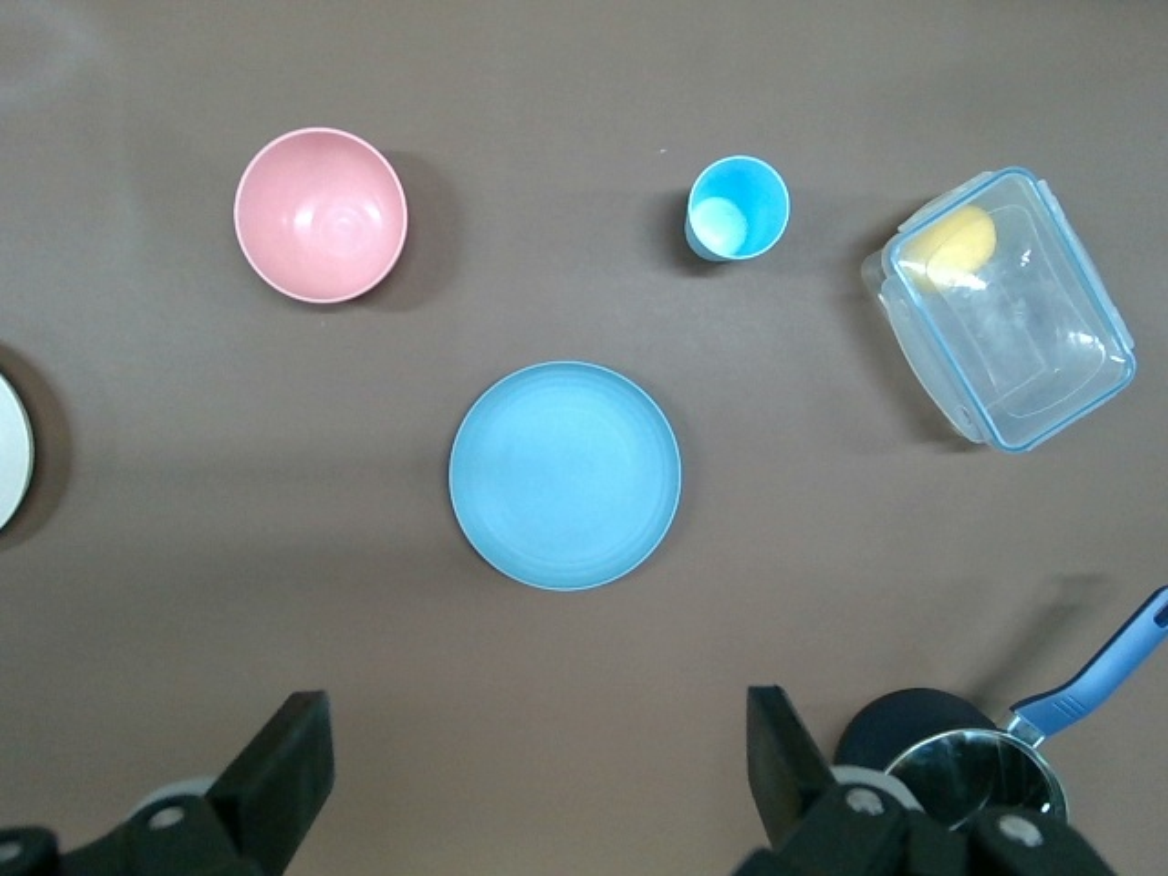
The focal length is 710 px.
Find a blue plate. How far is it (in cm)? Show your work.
Position in the image: (564, 475)
Opposite edges: (448, 476), (681, 476)
Apparent size = 681 − 448 = 233 px
True size ≈ 20.4 cm
Depth = focal length × true size ÷ apparent size = 710 × 20.4 ÷ 233 = 62.2 cm
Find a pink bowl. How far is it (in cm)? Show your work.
Position in the image: (322, 214)
Opposite edges: (321, 128), (321, 302)
Apparent size = 302 − 128 = 174 px
True size ≈ 13.5 cm
Depth = focal length × true size ÷ apparent size = 710 × 13.5 ÷ 174 = 55.1 cm
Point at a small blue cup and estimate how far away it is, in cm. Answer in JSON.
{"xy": [736, 208], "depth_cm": 57.9}
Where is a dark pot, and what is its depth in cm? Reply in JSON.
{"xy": [949, 767], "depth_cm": 56.8}
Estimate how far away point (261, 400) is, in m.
0.62
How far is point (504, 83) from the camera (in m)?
0.59
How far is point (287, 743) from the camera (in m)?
0.13
